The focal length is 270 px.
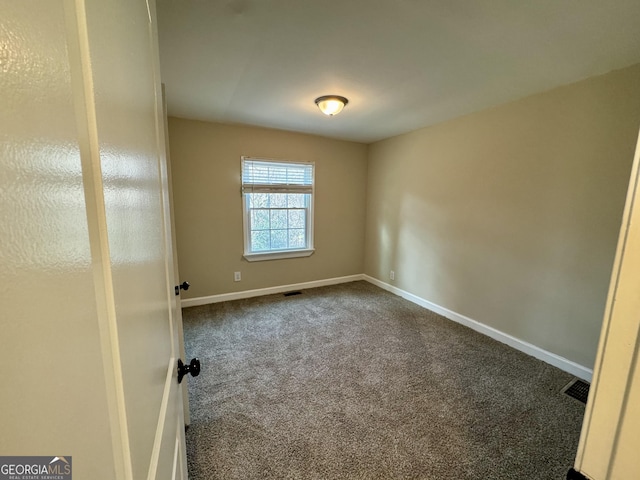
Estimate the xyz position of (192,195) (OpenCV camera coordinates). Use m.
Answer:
(-1.53, -0.53, 3.26)

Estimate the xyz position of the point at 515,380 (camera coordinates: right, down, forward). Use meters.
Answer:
(1.50, 1.08, 2.08)

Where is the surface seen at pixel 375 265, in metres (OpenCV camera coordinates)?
(0.89, 0.41, 4.37)

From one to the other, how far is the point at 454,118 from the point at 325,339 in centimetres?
272

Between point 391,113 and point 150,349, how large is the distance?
296 centimetres

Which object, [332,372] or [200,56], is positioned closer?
[200,56]

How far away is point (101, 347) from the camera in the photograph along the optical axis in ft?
1.03

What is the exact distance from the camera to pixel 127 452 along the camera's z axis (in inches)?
15.0

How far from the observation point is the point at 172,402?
790mm

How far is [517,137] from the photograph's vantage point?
2438 mm

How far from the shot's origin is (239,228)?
358cm

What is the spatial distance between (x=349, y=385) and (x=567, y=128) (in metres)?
2.61

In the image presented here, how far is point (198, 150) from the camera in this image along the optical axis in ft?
10.6

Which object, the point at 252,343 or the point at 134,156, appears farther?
the point at 252,343

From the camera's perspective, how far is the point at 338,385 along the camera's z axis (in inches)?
79.0

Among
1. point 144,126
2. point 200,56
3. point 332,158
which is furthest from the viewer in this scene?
point 332,158

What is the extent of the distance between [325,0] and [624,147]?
219cm

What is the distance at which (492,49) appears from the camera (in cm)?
167

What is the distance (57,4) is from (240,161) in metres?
3.41

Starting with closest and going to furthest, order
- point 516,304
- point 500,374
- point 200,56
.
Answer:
point 200,56
point 500,374
point 516,304

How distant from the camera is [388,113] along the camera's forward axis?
2.83 meters

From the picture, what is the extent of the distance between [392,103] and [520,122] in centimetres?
113

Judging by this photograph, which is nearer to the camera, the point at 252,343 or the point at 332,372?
the point at 332,372
